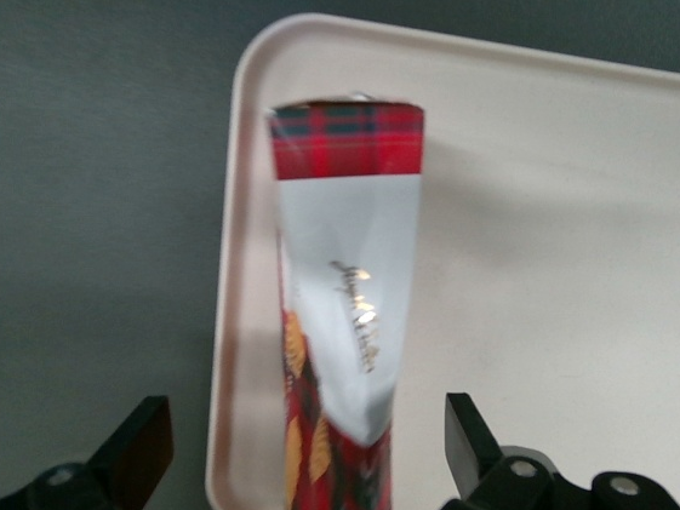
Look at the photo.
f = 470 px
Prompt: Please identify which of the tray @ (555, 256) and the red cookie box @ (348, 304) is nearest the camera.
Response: red cookie box

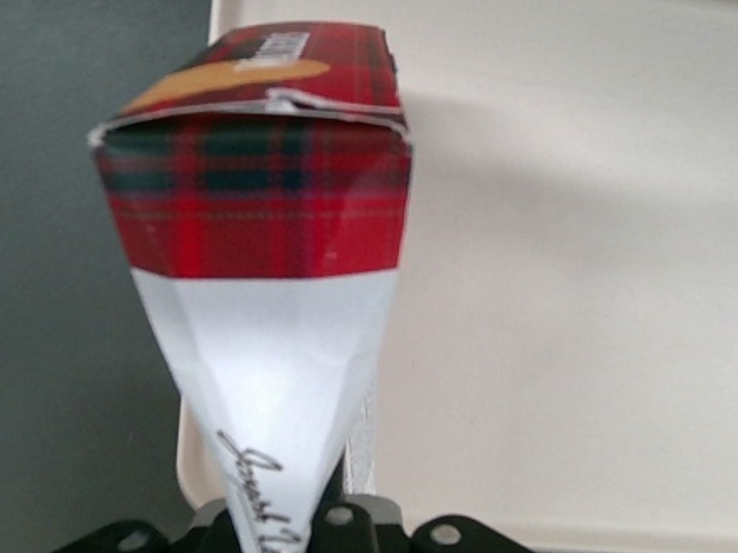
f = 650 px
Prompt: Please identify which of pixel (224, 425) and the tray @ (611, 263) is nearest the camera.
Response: pixel (224, 425)

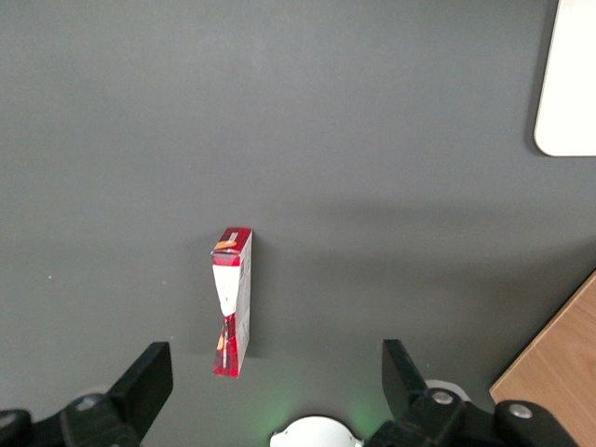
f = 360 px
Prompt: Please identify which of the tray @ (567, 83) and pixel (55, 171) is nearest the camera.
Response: tray @ (567, 83)

